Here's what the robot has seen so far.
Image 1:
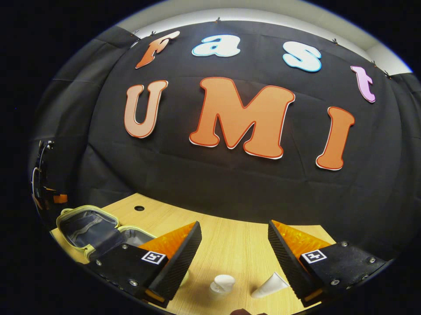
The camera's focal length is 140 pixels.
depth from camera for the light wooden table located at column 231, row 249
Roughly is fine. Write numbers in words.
four hundred nine millimetres
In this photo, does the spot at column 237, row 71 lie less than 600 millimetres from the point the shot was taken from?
yep
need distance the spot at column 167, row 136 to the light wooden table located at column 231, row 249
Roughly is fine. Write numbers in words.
five hundred fifty-four millimetres
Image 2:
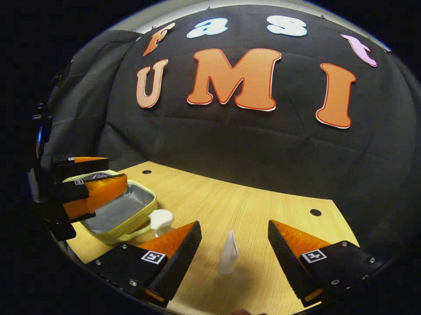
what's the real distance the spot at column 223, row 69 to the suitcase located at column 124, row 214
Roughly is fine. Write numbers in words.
six hundred sixty-three millimetres
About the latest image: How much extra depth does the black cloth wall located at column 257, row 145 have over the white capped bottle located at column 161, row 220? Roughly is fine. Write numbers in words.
three hundred thirty-eight millimetres
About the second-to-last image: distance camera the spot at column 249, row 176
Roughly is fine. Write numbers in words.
five hundred thirteen millimetres
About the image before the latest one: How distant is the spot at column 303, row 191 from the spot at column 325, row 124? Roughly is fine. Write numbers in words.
three hundred twenty-seven millimetres
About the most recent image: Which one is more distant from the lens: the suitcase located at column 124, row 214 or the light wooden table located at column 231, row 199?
the light wooden table
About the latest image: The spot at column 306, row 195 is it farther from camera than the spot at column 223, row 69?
yep
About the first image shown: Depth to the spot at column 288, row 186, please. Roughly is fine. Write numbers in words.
four hundred eighty-seven millimetres
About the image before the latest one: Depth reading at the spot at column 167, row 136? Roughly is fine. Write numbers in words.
five hundred fifty-four millimetres
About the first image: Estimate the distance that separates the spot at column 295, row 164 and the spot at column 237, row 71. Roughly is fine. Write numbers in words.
four hundred sixty-eight millimetres
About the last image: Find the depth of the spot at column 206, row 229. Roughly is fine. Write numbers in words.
three hundred sixty millimetres
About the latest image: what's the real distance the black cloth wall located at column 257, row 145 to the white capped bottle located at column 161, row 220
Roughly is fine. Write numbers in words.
four hundred forty-nine millimetres
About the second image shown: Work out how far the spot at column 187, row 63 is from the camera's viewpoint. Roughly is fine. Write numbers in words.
four hundred ninety-three millimetres
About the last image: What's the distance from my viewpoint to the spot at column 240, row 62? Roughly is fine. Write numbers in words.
four hundred six millimetres
